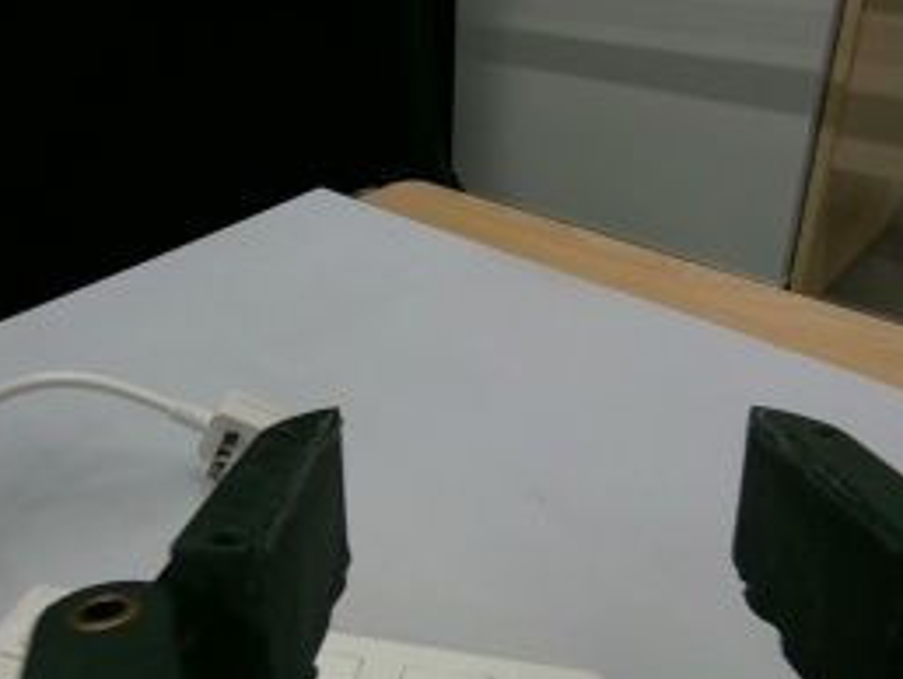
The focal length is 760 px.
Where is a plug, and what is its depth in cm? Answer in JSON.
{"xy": [218, 439], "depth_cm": 33.9}
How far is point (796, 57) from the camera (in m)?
1.251
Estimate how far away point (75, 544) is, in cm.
33.3
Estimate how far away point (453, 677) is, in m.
0.240
